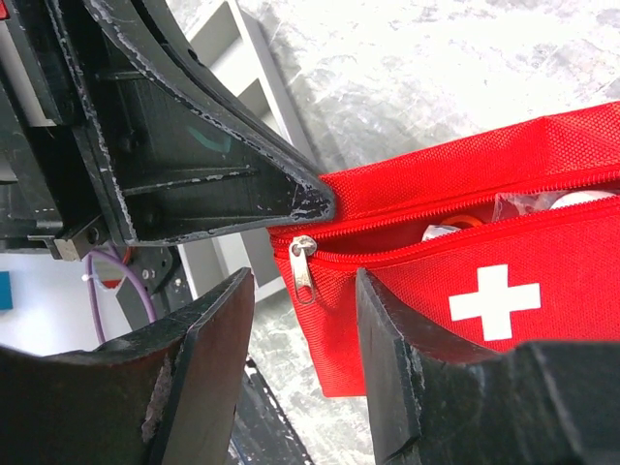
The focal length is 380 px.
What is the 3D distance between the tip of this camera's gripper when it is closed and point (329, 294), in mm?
25

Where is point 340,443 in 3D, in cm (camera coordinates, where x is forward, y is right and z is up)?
(27.3, 1.7, -15.4)

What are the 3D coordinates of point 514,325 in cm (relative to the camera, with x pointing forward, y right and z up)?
(15.3, 8.0, -3.8)

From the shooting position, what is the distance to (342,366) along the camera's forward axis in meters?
0.189

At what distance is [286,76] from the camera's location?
0.308m

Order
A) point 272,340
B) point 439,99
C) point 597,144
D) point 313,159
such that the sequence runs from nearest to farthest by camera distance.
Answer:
point 597,144 < point 439,99 < point 313,159 < point 272,340

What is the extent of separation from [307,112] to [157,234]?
0.181 metres

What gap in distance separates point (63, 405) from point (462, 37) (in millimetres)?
261

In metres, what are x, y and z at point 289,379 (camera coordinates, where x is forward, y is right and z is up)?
(0.301, -0.022, -0.118)

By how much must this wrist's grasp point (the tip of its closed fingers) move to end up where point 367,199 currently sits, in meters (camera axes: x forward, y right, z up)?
(0.007, 0.026, 0.031)

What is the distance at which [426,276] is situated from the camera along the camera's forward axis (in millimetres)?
155

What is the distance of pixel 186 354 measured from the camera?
7.6 centimetres

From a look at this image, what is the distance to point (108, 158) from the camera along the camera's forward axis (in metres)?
0.128

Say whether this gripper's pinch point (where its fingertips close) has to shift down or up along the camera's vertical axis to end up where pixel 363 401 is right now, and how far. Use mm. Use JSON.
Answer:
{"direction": "down", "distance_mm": 101}

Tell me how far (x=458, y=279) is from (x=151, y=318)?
315mm

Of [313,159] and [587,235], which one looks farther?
[313,159]

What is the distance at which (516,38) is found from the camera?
8.43 inches

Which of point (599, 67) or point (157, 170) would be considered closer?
point (157, 170)

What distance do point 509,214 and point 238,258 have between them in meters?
0.236

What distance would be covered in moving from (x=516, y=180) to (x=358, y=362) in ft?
0.359

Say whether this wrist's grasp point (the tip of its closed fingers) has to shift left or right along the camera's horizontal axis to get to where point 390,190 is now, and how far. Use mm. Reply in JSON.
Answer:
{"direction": "right", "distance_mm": 35}

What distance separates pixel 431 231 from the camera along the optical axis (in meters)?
0.159

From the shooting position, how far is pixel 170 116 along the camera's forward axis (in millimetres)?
137

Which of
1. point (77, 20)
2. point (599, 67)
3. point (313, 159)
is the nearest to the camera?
point (77, 20)

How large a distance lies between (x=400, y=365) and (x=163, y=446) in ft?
0.151

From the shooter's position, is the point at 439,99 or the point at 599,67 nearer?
the point at 599,67

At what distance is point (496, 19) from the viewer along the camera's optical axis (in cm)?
22.0
